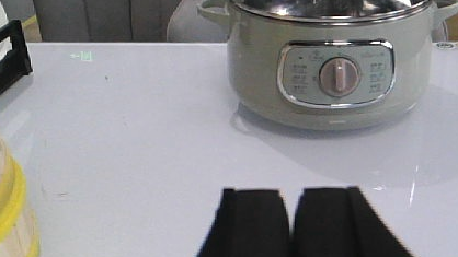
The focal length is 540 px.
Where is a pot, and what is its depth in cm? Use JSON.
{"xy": [329, 39], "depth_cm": 53.5}
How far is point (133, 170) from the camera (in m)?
0.552
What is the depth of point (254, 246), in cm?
9.7
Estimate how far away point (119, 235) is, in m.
0.464
